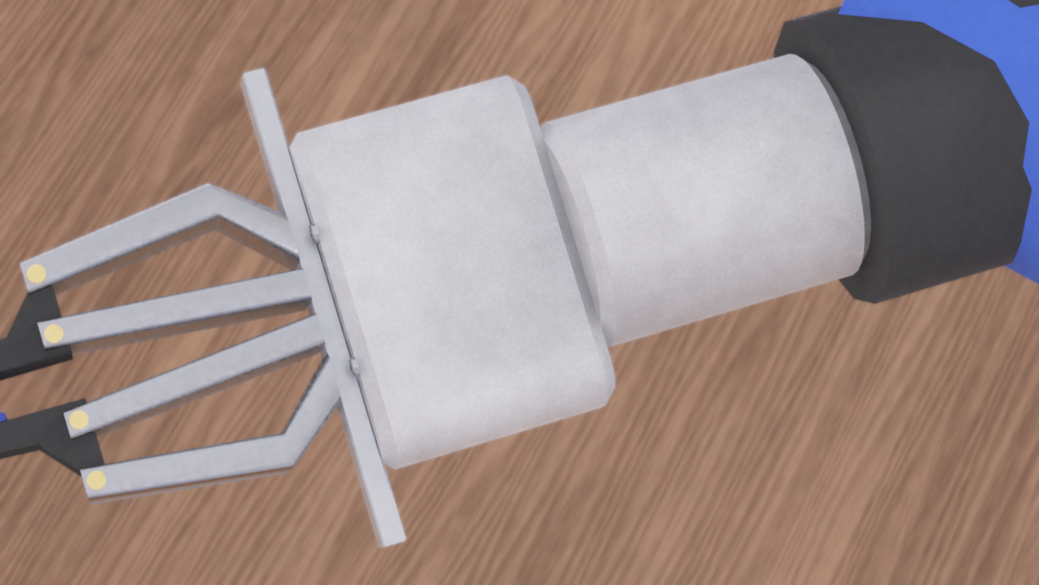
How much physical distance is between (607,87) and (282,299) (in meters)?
1.072

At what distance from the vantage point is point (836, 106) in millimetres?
686

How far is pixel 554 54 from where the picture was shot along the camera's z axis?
1746 millimetres

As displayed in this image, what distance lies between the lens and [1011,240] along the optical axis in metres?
0.697

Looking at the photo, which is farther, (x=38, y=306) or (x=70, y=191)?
(x=70, y=191)

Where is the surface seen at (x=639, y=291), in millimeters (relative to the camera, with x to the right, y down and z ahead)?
(29, 0, 678)

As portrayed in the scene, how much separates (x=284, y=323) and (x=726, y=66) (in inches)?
12.84

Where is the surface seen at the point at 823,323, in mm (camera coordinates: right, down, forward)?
(179, 18, 1633)

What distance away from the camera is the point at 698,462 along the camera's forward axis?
158.5 centimetres

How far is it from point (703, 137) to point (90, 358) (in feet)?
3.286

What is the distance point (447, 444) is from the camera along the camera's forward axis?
0.678 meters

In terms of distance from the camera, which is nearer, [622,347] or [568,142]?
[568,142]

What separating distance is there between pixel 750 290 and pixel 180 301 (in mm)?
141

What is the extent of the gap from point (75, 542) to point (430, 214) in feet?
3.051

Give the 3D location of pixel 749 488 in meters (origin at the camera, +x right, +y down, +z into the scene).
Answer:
(0.131, 0.111, 1.575)

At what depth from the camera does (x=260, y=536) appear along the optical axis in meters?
1.566

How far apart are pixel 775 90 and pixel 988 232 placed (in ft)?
0.211

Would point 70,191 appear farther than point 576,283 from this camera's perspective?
Yes

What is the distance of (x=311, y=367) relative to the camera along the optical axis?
64.00 inches

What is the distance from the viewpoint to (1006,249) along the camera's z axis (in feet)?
2.299

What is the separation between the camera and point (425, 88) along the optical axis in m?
1.734
